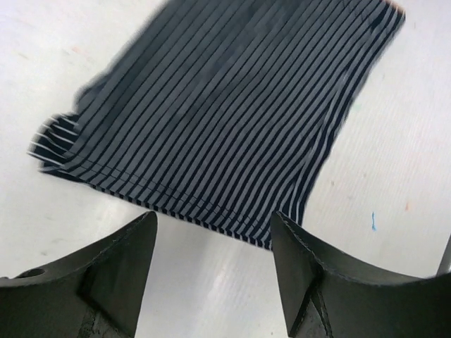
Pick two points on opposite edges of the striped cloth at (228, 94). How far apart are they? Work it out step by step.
Real span ≈ 17.9 cm
Edge pixels: (132, 45), (330, 146)
Span in pixels = √((330 - 132)² + (146 - 45)²) = 222 px
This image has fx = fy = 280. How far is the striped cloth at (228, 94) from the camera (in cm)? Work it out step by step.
Distance = focal length · real span / span in pixels = 280 · 17.9 / 222 = 22.6 cm
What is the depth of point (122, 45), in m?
0.205
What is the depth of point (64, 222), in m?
0.200
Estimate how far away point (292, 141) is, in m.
0.229
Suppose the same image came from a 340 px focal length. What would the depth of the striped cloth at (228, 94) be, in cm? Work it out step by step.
Distance = focal length · real span / span in pixels = 340 · 17.9 / 222 = 27.4 cm
